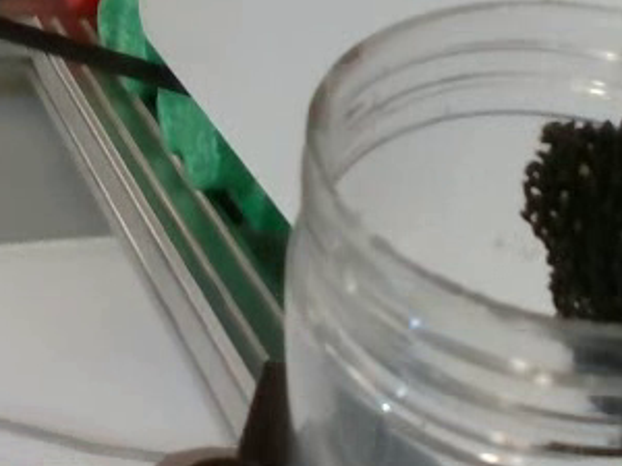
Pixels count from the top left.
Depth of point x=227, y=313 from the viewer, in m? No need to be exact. 0.79 m
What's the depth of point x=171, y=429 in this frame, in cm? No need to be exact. 81 cm
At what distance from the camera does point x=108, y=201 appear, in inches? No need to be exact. 37 in
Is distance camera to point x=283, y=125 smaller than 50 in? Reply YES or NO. YES
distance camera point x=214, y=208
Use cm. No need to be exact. 90 cm
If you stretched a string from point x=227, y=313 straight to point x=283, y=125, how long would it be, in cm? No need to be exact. 17 cm
